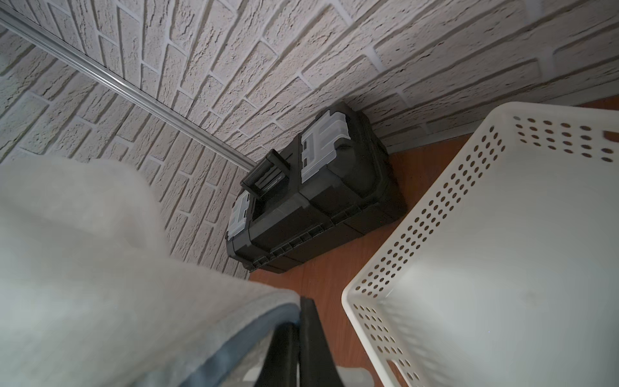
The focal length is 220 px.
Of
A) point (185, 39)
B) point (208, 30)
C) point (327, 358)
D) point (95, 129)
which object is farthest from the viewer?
point (95, 129)

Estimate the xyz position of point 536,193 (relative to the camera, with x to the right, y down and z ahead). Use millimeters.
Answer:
(302, 4, 275)

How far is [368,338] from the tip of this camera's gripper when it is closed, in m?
0.248

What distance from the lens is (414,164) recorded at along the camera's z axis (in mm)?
440

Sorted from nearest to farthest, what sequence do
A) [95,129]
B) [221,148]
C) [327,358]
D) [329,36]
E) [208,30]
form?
[327,358] < [329,36] < [208,30] < [95,129] < [221,148]

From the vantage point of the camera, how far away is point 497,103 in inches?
14.08

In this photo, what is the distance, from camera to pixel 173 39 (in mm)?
462

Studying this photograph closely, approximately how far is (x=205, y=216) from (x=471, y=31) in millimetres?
803

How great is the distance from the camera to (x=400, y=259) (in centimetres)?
34.2

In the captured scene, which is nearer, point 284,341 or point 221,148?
point 284,341

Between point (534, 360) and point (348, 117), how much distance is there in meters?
0.373

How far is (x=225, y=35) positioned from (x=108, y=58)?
0.425 meters

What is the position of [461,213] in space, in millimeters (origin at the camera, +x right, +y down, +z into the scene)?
(247, 34, 328)

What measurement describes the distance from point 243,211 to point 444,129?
475 mm

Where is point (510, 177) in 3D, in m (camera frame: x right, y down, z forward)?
(0.294, -0.016, 0.300)

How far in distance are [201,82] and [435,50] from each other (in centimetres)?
51.2

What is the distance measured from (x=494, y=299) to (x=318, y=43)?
0.426 meters

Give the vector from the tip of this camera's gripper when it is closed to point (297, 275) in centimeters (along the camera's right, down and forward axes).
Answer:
(-0.5, 15.4, 45.8)

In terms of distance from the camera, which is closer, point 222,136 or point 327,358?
point 327,358

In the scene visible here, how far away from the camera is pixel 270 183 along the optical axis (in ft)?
1.589

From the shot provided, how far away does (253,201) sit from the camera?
1.726 ft

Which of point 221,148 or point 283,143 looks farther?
point 221,148

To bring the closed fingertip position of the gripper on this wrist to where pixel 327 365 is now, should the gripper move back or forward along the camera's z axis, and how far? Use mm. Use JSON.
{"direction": "back", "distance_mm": 34}

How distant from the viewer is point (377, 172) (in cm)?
35.0

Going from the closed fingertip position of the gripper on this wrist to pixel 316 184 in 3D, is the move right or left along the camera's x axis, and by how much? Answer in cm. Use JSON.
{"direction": "right", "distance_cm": 2.9}

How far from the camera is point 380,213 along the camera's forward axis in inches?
15.01

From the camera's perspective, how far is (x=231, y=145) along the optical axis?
82.2 centimetres
